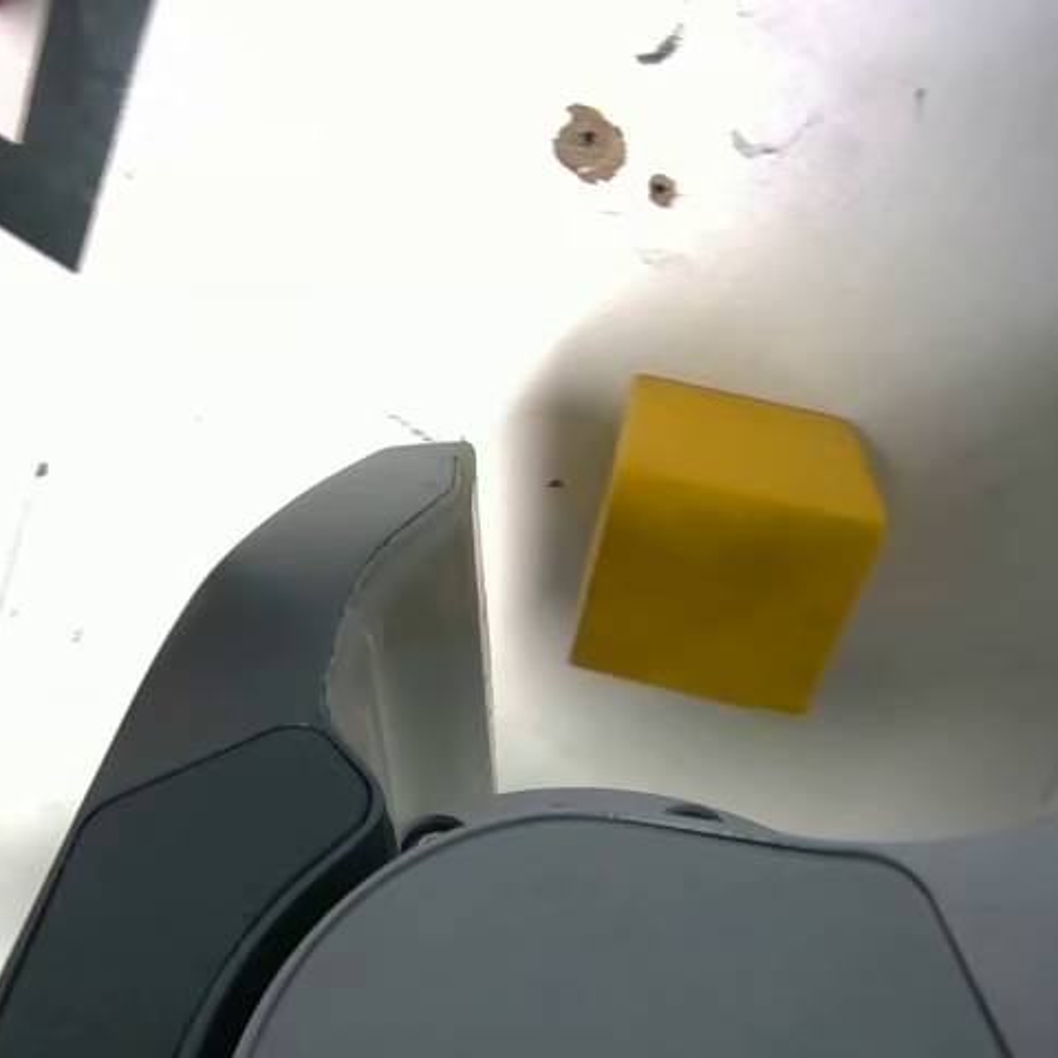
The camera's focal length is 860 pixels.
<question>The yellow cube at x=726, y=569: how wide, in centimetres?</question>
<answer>4.1cm</answer>
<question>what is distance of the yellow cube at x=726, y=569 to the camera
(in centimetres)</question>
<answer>13.3cm</answer>
